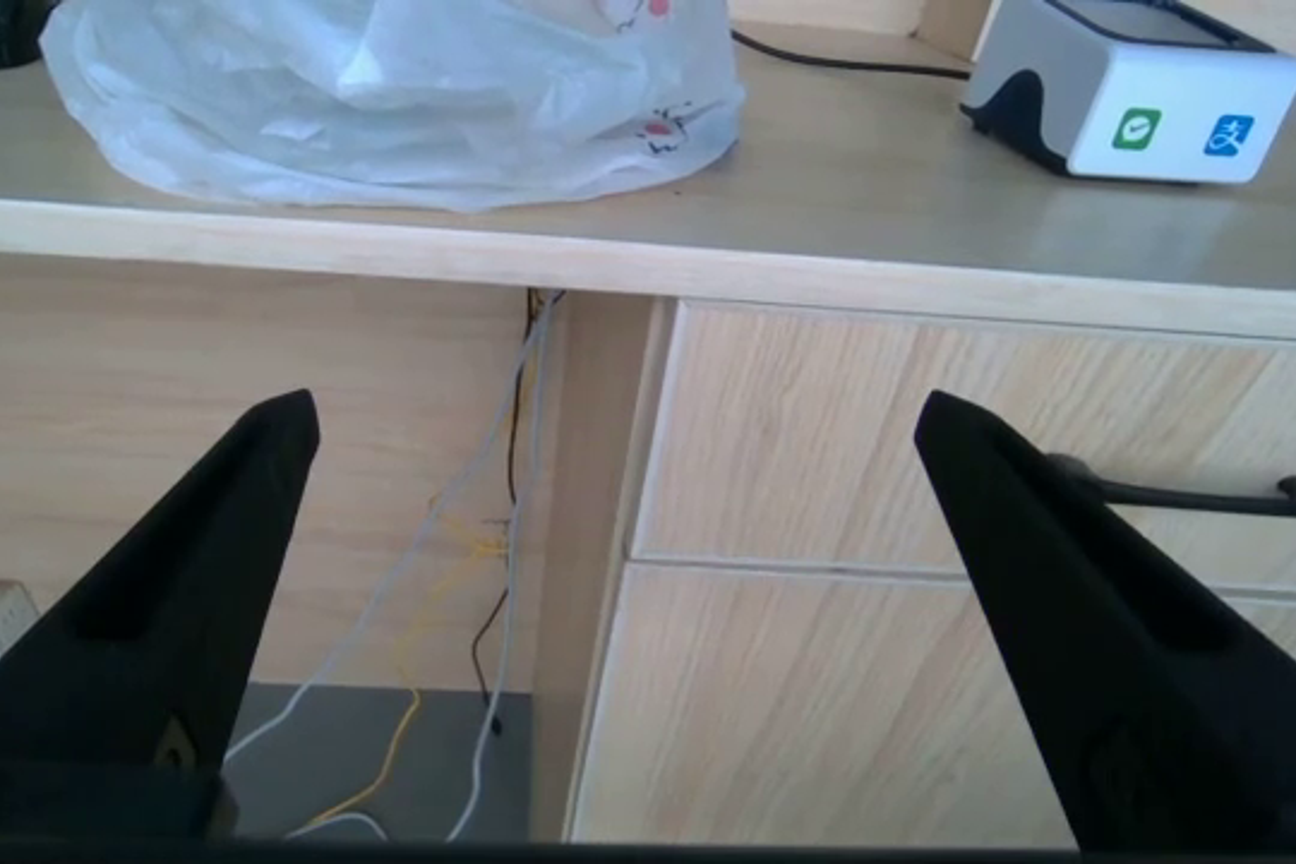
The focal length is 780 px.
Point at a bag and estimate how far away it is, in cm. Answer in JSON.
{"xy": [457, 104], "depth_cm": 24.8}
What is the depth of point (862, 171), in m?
0.34
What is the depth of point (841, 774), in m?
0.47
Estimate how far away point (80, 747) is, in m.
0.07
